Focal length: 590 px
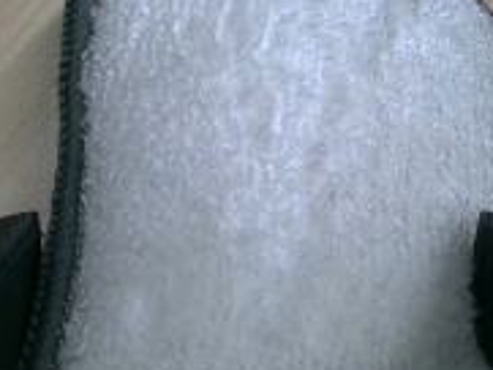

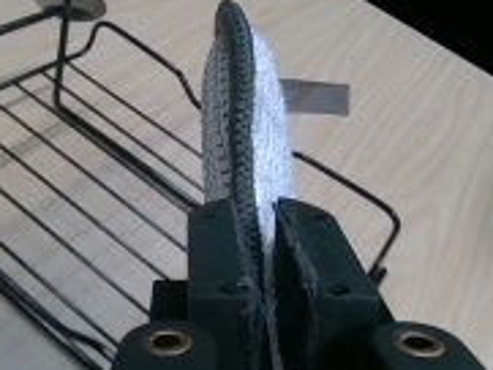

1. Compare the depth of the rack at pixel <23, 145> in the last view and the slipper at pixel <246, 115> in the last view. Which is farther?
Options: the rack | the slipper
the rack
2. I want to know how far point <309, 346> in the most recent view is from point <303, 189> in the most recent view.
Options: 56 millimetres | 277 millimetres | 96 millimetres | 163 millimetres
277 millimetres
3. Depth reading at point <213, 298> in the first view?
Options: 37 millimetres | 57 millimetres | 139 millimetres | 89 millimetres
89 millimetres
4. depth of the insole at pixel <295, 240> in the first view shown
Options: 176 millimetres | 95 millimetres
95 millimetres
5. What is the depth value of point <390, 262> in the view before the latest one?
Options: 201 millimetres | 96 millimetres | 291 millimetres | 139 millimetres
96 millimetres
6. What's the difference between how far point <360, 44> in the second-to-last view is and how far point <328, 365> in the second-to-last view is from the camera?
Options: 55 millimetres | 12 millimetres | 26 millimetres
26 millimetres
